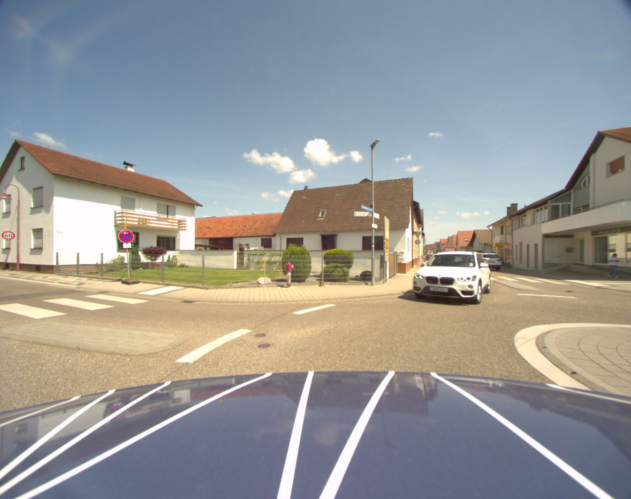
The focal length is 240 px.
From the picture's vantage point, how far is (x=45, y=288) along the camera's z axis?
36.0 ft

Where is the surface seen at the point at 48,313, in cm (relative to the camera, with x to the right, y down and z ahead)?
(-735, 175, 638)

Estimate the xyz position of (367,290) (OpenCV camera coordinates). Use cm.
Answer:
(215, 172, 1007)

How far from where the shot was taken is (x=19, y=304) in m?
7.43

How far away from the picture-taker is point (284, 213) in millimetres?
28373

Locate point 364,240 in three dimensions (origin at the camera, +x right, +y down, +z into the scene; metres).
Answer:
(3.95, -0.77, 19.31)

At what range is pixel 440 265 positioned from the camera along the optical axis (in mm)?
9516

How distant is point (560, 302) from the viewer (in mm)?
8008

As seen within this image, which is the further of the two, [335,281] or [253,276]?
[253,276]

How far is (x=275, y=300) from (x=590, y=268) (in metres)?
25.0

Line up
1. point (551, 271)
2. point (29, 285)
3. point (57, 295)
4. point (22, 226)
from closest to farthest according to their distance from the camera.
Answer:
point (57, 295) < point (29, 285) < point (22, 226) < point (551, 271)

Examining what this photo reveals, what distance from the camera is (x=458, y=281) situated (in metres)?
7.05

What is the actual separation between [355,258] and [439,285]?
23.7 ft

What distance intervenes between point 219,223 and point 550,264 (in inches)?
1450

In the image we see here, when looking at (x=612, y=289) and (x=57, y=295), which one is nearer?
(x=57, y=295)

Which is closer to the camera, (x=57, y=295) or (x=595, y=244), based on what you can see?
(x=57, y=295)

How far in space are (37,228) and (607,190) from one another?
4102 centimetres

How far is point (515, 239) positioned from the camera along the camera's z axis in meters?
32.7

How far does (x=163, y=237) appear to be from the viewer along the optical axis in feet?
68.2

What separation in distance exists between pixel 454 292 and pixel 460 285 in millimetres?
304

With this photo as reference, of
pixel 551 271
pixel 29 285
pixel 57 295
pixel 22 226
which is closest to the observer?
pixel 57 295

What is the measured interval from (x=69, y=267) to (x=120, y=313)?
13.6m

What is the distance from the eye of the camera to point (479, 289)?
273 inches
